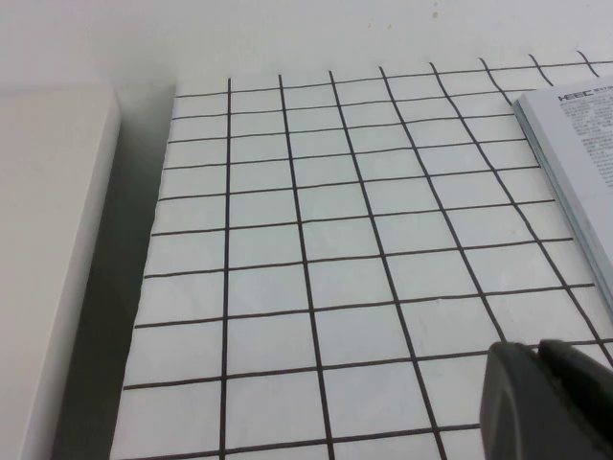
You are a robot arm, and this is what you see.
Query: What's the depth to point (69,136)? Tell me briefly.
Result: 50.9 cm from the camera.
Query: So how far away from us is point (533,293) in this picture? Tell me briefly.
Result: Close to 34.5 cm.
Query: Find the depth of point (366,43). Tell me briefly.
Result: Looks like 57.3 cm.
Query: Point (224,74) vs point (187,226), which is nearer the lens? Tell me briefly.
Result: Closer: point (187,226)
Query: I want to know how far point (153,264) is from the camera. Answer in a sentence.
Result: It's roughly 37.7 cm from the lens.
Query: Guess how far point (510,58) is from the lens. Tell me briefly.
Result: Maybe 58.5 cm.
